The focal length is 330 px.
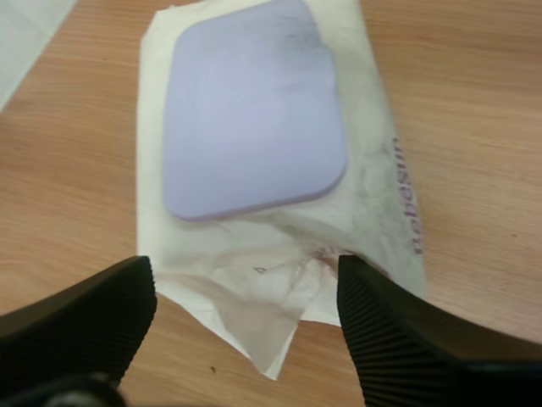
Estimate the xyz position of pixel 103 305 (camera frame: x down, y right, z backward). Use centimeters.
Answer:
(2.7, -4.5, -8.4)

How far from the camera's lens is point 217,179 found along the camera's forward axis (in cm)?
12.3

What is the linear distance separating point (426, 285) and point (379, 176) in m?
0.085

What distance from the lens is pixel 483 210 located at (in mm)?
182

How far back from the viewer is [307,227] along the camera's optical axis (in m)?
0.112

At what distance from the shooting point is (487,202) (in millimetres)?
184

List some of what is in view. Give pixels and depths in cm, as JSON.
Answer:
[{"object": "pack", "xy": [255, 281], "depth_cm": 12.2}, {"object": "lid", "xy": [255, 111], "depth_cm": 13.0}]

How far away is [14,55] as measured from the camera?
0.256 metres

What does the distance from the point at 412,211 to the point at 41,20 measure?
325 millimetres

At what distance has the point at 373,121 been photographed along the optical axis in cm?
13.3

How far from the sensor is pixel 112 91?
246 millimetres

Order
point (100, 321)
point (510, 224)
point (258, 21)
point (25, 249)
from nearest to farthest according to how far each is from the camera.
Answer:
point (100, 321), point (258, 21), point (510, 224), point (25, 249)

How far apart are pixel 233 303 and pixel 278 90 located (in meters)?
0.086

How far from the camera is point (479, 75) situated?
21.4cm

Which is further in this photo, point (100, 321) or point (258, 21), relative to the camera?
point (258, 21)

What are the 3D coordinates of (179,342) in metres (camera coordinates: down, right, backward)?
(0.075, -0.052, -0.174)

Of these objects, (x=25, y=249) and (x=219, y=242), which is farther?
(x=25, y=249)

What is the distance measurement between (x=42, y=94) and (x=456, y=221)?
305 millimetres
